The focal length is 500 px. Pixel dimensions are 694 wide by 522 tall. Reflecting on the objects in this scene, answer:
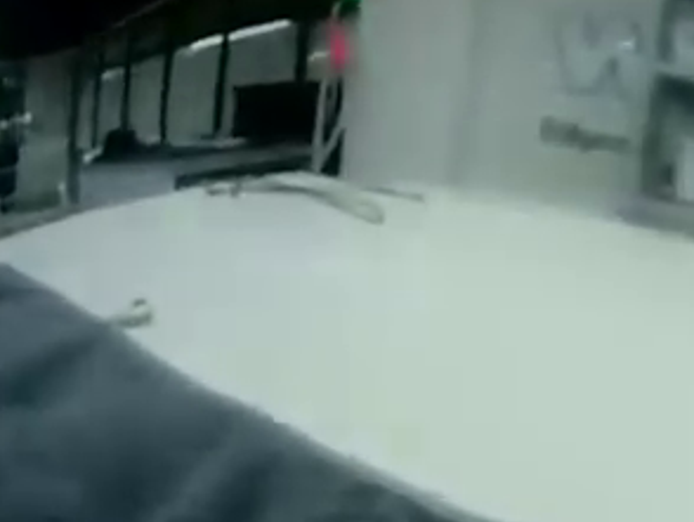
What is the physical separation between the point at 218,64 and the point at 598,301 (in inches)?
189.86

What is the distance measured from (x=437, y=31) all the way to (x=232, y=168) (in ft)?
4.150

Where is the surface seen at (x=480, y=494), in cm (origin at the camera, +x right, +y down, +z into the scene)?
(4.7, 8.6, 16.5)

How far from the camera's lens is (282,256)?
494 mm

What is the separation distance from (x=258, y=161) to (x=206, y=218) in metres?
2.068

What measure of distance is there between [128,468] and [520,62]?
8.859ft

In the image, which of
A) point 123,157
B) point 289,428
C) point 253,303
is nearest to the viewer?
point 289,428

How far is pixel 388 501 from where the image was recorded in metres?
0.158

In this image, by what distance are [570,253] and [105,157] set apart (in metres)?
2.894

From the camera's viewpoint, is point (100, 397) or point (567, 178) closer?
point (100, 397)

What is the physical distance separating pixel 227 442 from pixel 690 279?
51.4cm

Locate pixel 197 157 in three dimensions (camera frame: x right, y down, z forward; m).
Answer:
(-0.758, -0.528, 2.388)

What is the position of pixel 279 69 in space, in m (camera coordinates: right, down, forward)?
(-0.654, -1.638, 4.089)

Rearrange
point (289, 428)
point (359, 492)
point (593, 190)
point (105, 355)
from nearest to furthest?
point (359, 492) → point (289, 428) → point (105, 355) → point (593, 190)

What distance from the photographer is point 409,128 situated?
267.5cm

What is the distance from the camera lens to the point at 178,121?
16.365 feet

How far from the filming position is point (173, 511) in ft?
0.512

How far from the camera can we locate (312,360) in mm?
278

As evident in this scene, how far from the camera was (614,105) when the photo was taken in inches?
85.90

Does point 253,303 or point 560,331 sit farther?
point 253,303

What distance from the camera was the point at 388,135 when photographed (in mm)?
2756

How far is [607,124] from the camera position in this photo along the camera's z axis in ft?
7.292

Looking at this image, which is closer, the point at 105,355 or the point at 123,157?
the point at 105,355
